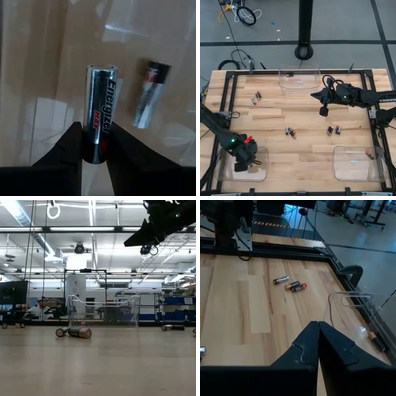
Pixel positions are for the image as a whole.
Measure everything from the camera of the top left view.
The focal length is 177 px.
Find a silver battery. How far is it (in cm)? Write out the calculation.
Location: (101, 106)
Endpoints: (84, 113), (111, 115)
Span in pixels = √((111 - 84)² + (115 - 113)²) = 27 px
Real span ≈ 1.3 cm
Distance = focal length × real span / span in pixels = 177 × 1.3 / 27 = 8.5 cm
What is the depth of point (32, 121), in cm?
13.9
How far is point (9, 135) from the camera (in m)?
0.141
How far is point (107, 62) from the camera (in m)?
0.130
